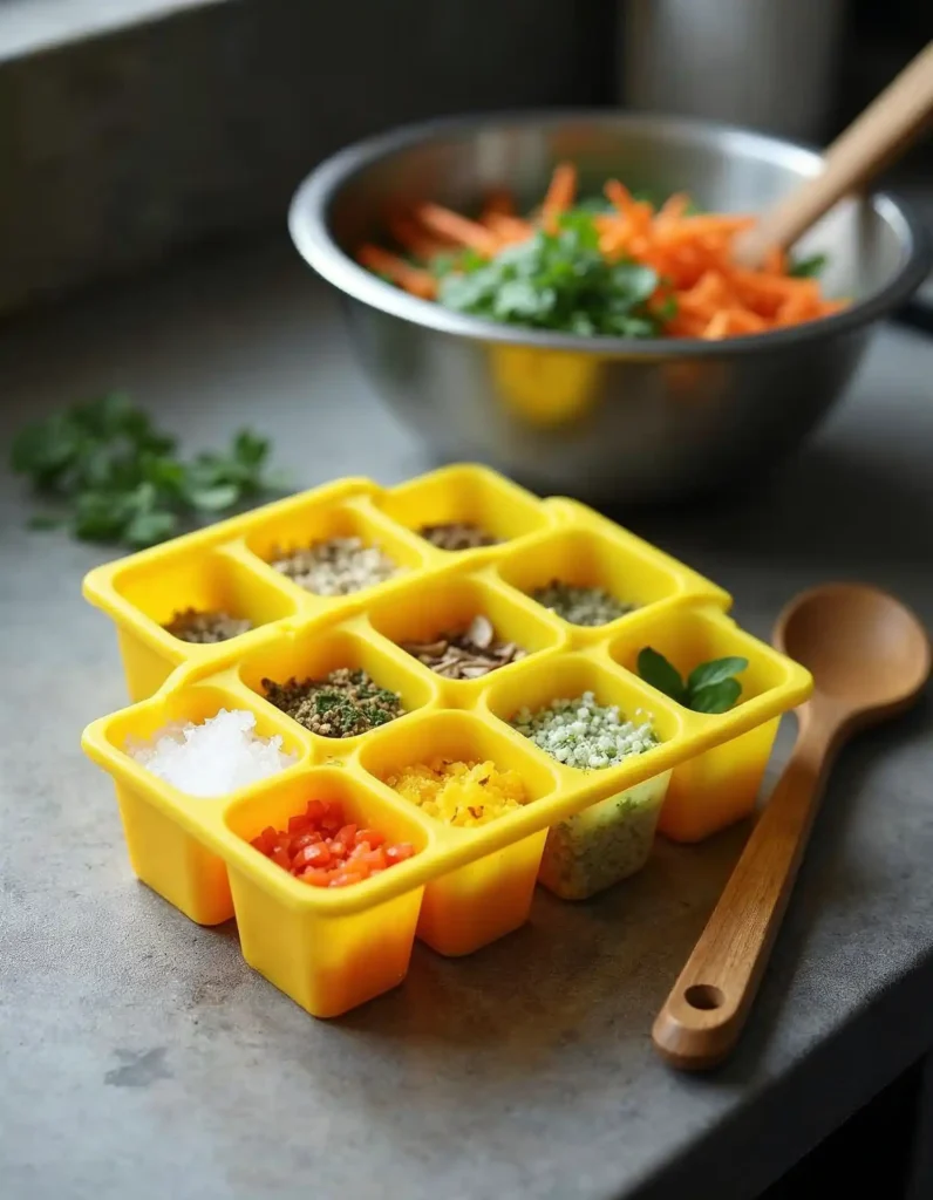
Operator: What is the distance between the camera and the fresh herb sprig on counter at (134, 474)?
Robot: 0.858 m.
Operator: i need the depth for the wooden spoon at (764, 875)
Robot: 0.697 m.
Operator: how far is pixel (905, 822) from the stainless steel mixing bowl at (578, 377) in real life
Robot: 0.169 m.
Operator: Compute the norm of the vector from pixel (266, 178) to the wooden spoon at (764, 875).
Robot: 0.438 m.
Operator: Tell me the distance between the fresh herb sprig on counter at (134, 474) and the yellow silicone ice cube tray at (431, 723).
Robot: 0.203 m.
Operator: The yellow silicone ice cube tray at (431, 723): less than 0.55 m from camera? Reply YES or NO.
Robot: NO.
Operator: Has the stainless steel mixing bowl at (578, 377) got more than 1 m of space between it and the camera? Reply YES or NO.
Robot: NO.
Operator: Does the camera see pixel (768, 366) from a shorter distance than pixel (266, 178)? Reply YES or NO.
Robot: YES.
